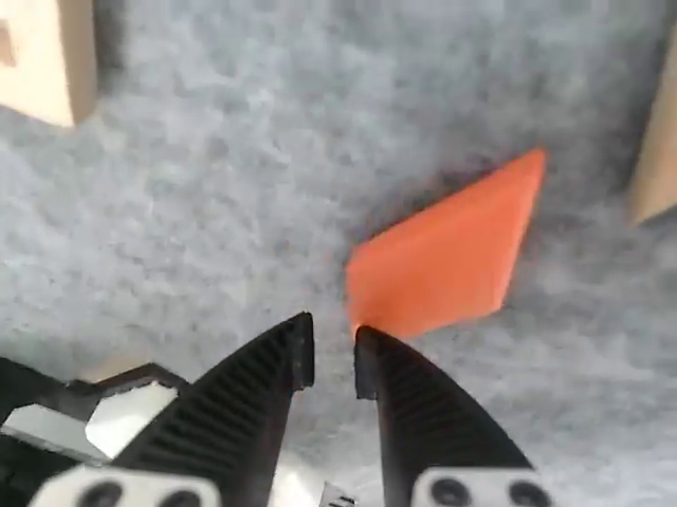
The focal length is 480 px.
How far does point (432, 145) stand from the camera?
87mm

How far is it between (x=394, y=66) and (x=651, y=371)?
0.10m

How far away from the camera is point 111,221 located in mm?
124

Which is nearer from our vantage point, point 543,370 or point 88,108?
point 88,108

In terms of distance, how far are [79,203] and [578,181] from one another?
115mm

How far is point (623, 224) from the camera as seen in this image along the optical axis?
0.298 ft

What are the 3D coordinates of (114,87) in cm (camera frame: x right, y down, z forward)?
(-4.6, -3.3, 9.4)

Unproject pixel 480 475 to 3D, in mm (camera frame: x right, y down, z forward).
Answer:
(21, 35, 75)

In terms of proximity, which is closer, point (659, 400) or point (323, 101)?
point (323, 101)

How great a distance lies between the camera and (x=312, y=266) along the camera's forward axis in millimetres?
120

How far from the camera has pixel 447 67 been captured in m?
0.08

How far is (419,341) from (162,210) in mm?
75

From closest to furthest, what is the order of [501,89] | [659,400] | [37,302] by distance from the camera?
[501,89], [659,400], [37,302]

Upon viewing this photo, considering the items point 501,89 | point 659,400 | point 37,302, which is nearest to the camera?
point 501,89

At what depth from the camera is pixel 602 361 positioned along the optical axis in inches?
4.74

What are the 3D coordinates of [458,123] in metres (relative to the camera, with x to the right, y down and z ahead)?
(0.019, -0.023, 0.083)

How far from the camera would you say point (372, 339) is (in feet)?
0.38

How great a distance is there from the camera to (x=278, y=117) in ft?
0.30

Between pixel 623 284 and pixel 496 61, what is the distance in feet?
0.19

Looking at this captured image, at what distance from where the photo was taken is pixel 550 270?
0.10 meters

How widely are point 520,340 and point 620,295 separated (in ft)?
0.09

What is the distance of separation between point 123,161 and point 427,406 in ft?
0.28

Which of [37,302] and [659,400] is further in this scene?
[37,302]
